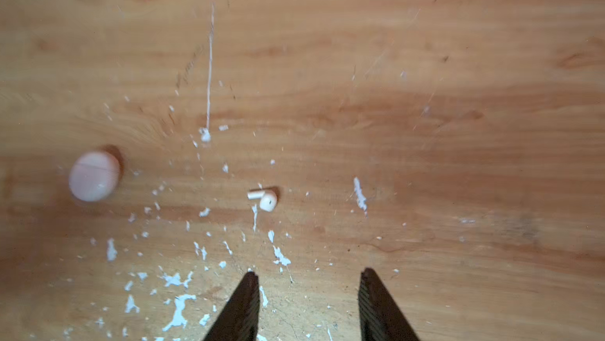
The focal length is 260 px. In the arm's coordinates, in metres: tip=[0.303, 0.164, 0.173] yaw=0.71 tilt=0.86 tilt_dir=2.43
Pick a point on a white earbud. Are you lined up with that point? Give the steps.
White earbud: at (265, 194)
Going straight down, the gripper lands at: (341, 262)
Offset right in the picture ≈ -0.071 m
Offset up in the picture ≈ 0.056 m
Picture right, in the arm's axes = (cos(yaw), sin(yaw)) = (cos(0.71), sin(0.71)) = (0.758, 0.652)
Picture up, in the arm's axes = (-sin(yaw), cos(yaw)) = (-0.652, 0.758)
Move = offset right * picture right + offset up * picture up = -0.071 * (0.758, 0.652) + 0.056 * (-0.652, 0.758) = (-0.090, -0.004) m
New position = tip + move = (0.303, 0.164) + (-0.090, -0.004) = (0.213, 0.160) m
Length of the move = sqrt((-0.090)^2 + (-0.004)^2) = 0.090 m
Lined up (within 0.02 m)? 0.090 >= 0.02, so no
